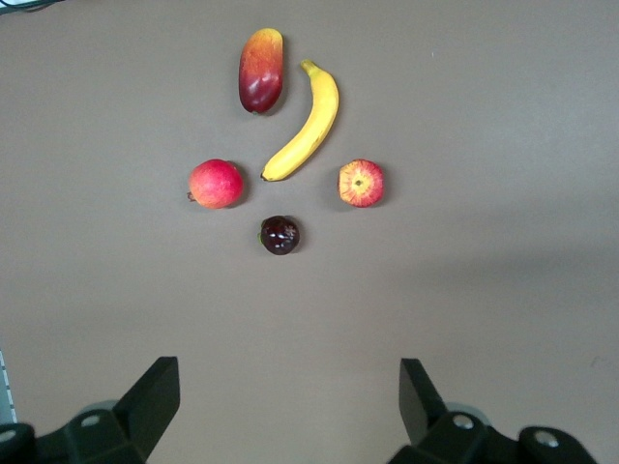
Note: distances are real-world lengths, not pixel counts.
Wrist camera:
Measured point to point, pixel (477, 200) and pixel (156, 159) are 51.8 cm apart.
distance from pixel (154, 55) to pixel (488, 245) is roughly 60.9 cm
Comparing pixel (477, 200) with pixel (103, 402), the object at greater depth is pixel (103, 402).
From where the picture was taken, pixel (453, 245) is about 57.5 cm away.
Looking through the camera, pixel (156, 159) is about 62.4 cm away.
